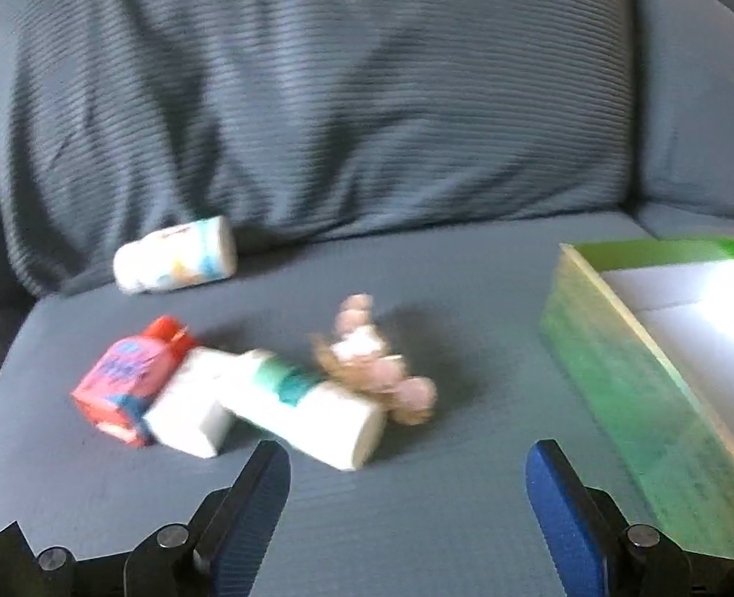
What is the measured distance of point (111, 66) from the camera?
272 mm

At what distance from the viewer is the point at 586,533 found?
0.07 m

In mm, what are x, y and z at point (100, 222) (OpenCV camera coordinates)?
(-234, -69, 337)

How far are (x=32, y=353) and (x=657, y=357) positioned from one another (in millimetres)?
441

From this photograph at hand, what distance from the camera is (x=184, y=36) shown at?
28.5 centimetres

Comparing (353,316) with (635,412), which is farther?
(353,316)

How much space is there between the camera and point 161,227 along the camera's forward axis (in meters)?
0.35

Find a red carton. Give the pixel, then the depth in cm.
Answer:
(127, 380), 21.9 cm

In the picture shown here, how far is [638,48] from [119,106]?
0.53m

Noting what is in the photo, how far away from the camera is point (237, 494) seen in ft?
0.28

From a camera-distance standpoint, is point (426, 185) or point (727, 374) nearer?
point (727, 374)

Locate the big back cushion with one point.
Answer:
[298, 76]

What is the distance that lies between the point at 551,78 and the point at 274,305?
303mm

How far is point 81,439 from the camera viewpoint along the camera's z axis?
22.8 centimetres

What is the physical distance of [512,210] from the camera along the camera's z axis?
1.319ft

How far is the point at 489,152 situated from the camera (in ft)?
1.18

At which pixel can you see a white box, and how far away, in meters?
[190, 408], 0.217 meters

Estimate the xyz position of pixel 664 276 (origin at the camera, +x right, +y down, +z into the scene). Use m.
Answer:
(0.213, -0.020, 0.271)

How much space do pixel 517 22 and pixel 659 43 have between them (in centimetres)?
23.8

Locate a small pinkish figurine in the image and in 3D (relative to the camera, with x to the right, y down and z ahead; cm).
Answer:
(374, 364), at (0.4, 3.4, 22.8)

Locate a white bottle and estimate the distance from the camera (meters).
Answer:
(174, 256), 0.320 meters

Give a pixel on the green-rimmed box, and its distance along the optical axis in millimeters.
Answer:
(653, 386), 186 millimeters

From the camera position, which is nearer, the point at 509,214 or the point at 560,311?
the point at 560,311
